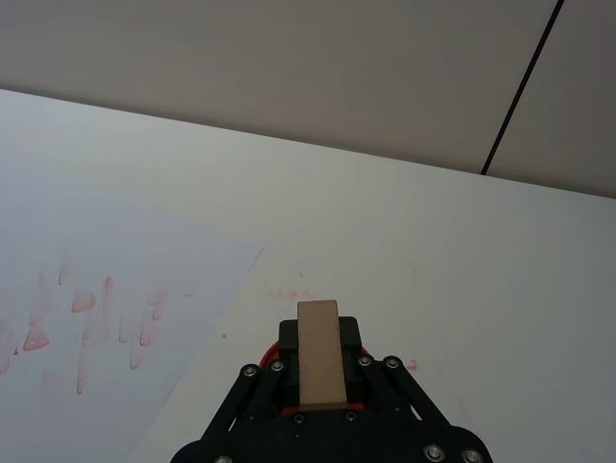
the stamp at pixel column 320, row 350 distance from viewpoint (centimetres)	14.7
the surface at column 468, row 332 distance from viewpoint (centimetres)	24.0
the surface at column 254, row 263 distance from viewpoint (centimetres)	26.6
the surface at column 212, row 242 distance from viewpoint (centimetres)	27.7
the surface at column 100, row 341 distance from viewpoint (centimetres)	21.3
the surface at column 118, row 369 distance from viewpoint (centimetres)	20.3
